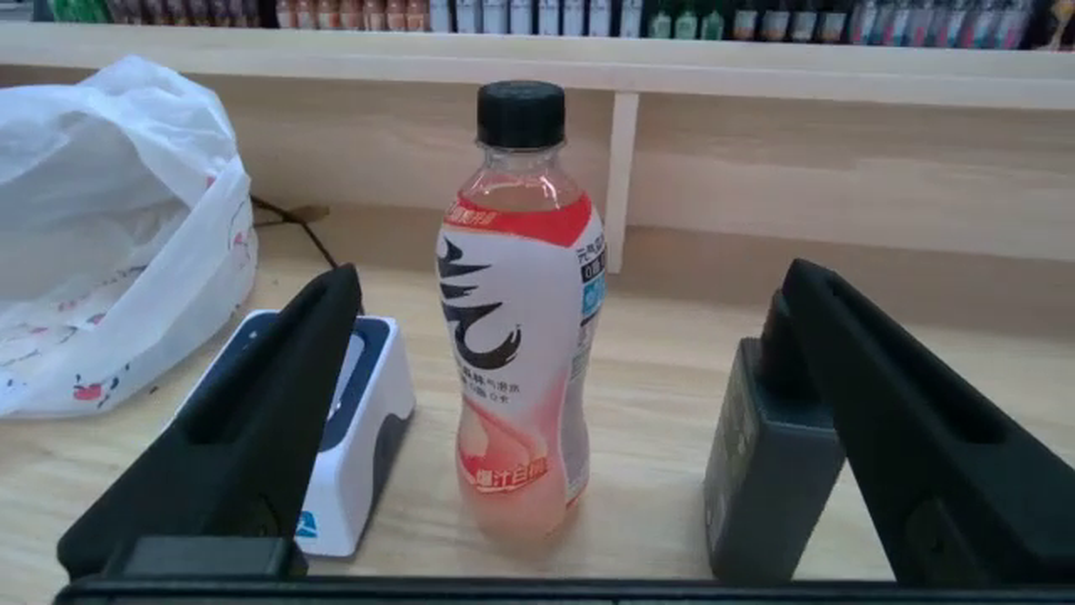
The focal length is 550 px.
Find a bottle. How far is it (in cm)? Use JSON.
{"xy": [516, 320], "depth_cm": 19.4}
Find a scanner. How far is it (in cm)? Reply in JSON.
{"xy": [343, 427], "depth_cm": 26.3}
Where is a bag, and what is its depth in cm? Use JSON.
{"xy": [101, 236], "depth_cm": 54.3}
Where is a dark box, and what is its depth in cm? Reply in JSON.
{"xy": [765, 462], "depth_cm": 21.3}
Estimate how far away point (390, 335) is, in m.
0.313
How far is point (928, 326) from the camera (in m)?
0.429
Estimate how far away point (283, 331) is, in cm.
9.8
